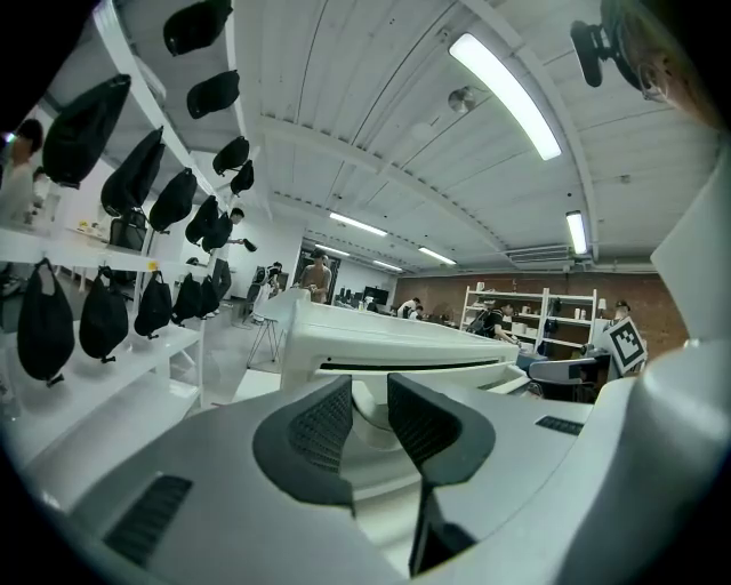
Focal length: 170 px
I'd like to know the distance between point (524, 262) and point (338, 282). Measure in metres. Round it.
about 4.9 meters
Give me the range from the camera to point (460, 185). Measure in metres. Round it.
about 2.1 meters
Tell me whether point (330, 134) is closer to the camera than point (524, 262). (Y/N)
Y
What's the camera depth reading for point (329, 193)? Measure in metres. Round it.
about 3.0 meters
